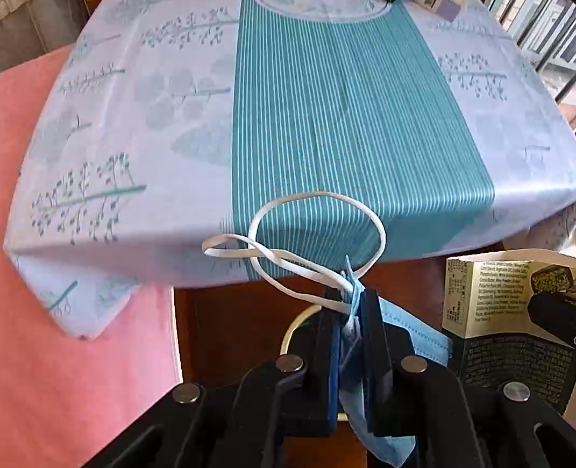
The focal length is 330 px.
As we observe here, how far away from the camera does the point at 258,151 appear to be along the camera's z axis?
26.9cm

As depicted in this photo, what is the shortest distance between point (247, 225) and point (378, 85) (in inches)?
7.68

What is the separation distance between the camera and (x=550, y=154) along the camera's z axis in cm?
28.0

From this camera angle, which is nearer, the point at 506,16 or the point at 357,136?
the point at 357,136

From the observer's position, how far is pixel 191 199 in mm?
252

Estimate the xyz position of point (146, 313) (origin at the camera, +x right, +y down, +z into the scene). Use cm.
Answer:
(-20.3, 11.1, 42.9)

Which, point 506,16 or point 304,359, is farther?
point 506,16

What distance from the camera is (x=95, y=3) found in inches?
34.95

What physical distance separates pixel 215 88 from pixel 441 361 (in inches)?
11.59

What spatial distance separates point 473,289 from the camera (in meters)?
0.141

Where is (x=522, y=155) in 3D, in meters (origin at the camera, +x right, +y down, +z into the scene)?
(0.244, -0.082, 0.277)

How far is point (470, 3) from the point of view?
0.398 meters

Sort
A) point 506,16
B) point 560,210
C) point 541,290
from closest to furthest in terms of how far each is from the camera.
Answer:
point 541,290 < point 560,210 < point 506,16

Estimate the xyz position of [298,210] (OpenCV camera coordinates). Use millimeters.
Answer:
(8, -18, 250)

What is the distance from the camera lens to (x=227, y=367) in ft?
2.654

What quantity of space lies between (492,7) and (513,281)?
1.185 metres

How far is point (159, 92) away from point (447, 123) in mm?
291

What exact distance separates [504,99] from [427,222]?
0.655ft

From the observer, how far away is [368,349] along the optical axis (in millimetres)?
83

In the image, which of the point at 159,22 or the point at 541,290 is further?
the point at 159,22

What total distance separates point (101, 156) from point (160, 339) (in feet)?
0.957

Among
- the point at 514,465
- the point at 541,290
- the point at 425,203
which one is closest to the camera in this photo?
the point at 514,465

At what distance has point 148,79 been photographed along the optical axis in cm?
30.3
